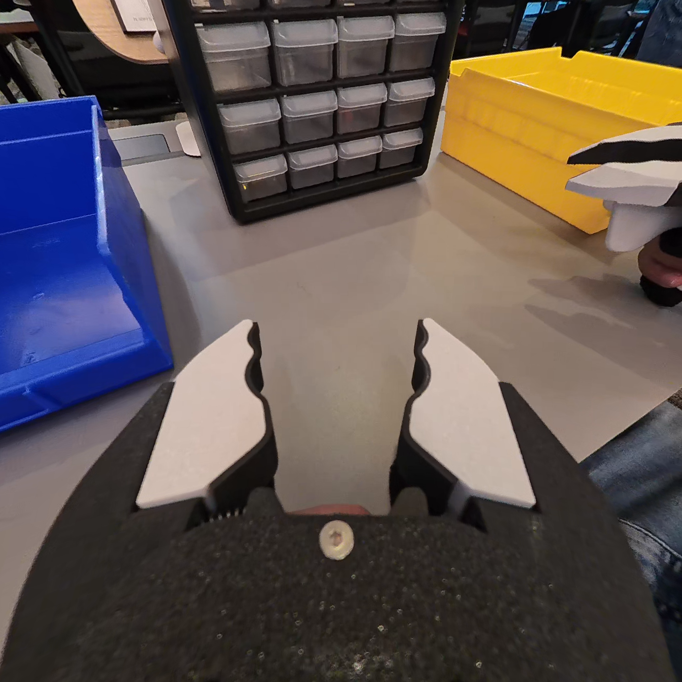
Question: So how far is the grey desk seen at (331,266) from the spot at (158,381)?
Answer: 7.0 inches

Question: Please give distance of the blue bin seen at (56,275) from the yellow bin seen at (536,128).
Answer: 20.3 inches

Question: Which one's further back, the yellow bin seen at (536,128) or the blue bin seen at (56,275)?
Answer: the yellow bin

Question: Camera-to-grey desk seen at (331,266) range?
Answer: 11.2 inches

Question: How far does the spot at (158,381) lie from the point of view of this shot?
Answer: 8.1 inches

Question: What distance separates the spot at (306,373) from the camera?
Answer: 8.3 inches

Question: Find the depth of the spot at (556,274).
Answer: 10.9 inches

